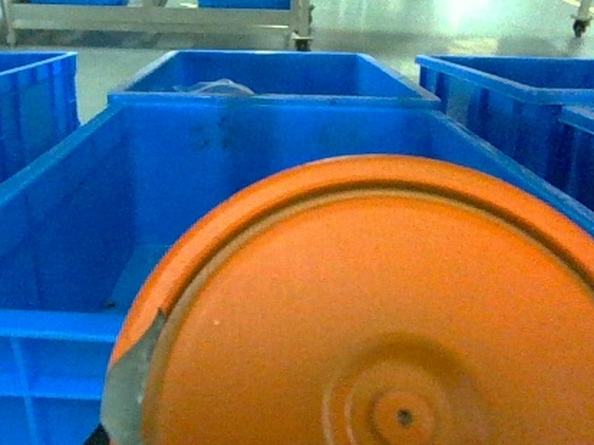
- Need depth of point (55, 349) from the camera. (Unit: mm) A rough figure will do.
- 193 mm
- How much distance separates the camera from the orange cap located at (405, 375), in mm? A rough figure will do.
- 86 mm
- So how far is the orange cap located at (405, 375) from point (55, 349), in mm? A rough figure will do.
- 148 mm
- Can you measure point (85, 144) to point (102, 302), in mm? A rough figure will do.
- 148 mm
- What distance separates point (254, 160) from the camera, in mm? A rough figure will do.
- 604 mm
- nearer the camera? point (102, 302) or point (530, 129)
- point (102, 302)
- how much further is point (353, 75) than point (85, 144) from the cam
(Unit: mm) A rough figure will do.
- 620 mm
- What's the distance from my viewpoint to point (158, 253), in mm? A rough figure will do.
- 613 mm
